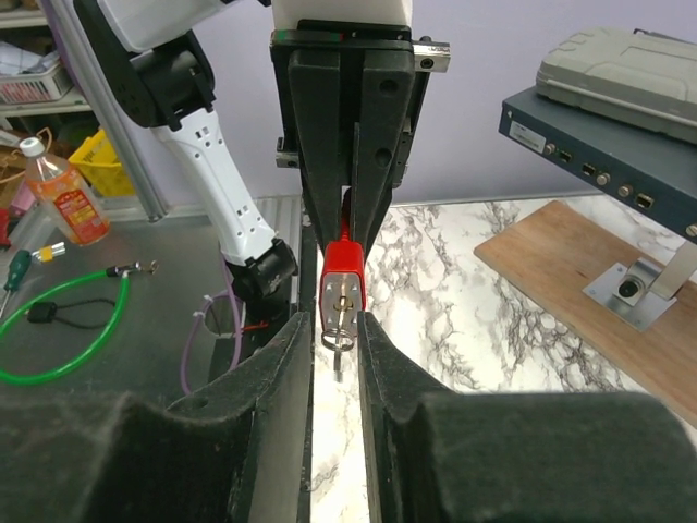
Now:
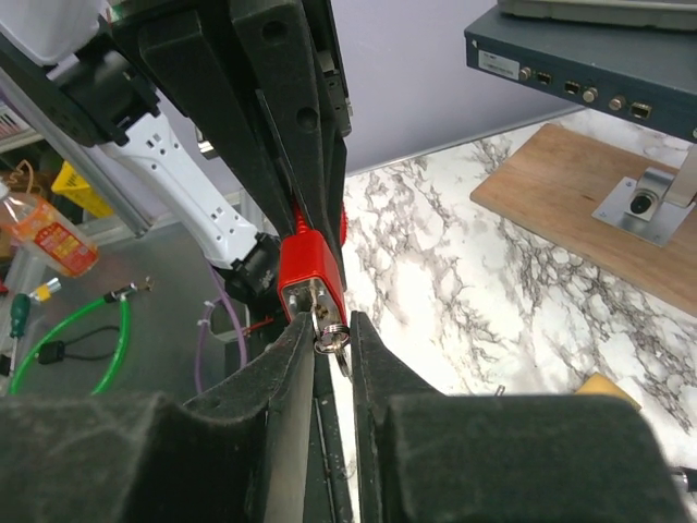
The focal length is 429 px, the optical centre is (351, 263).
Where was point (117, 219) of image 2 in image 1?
[134, 200]
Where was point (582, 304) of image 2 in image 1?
[560, 370]
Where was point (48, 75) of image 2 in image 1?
[130, 60]
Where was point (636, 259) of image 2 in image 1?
[616, 339]
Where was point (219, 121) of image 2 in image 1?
moved
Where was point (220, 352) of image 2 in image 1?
[210, 346]
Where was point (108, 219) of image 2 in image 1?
[124, 199]
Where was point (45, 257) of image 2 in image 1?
[58, 220]
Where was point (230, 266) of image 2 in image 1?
[244, 262]
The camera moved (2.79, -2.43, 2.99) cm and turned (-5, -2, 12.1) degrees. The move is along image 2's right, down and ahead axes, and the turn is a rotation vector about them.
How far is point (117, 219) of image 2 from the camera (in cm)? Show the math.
In image 1: (134, 200)
Lens distortion: small
Without the rotation = (134, 200) rotated by (5, 2, -12.1) degrees = (138, 208)
Shift in x = 138 - 117 = 21 px
Pixels from centre = 138 - 351 = -213 px
Depth = (focal length × move right - pixels from centre × move ahead) / shift = (429 × 2.79 - (-213) × 2.99) / 21 = (1196.91 - (-636.87)) / 21 = 1833.78 / 21 = 87.3 cm
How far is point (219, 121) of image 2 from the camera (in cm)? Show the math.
In image 1: it moved, so can't triangulate
Depth ≈ 15.3 cm
